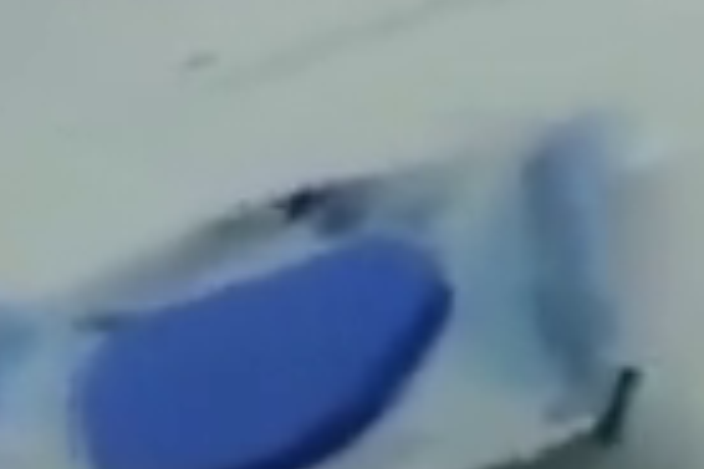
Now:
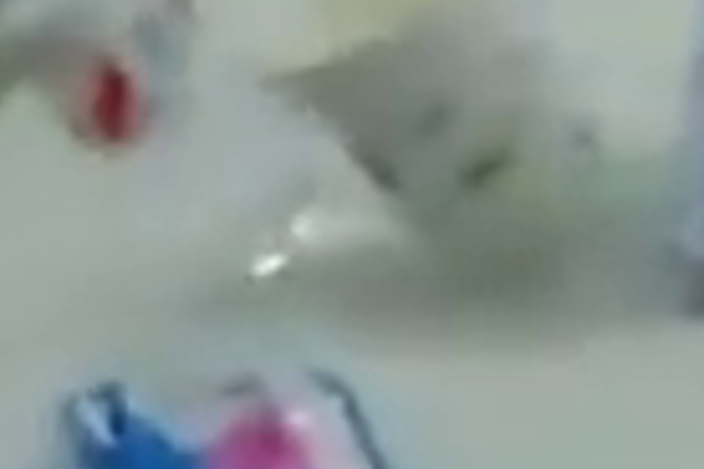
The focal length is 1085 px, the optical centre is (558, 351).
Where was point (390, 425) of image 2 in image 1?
out of view
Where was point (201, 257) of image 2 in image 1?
out of view
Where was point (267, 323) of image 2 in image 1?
out of view
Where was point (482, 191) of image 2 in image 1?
out of view
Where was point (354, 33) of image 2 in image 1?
out of view
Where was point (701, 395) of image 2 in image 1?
out of view
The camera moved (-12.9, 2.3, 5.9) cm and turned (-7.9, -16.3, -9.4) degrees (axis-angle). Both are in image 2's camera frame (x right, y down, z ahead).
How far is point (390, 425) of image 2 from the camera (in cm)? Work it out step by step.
Match in image 1: out of view, so can't triangulate
Depth: about 25.7 cm
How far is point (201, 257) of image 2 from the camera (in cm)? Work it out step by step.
Match in image 1: out of view, so can't triangulate
Depth: about 34.7 cm
